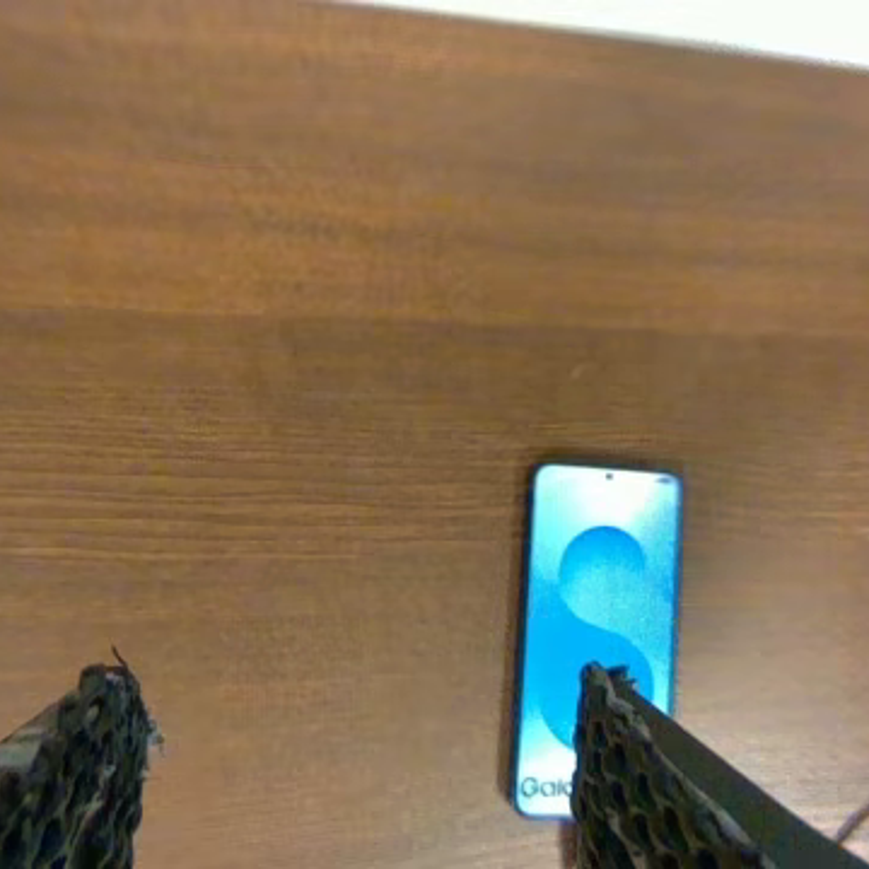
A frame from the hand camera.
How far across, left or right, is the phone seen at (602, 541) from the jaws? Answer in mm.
104 millimeters right

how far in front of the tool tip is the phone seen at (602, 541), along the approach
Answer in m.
0.231 meters

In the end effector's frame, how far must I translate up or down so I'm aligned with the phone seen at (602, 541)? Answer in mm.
129 millimeters down

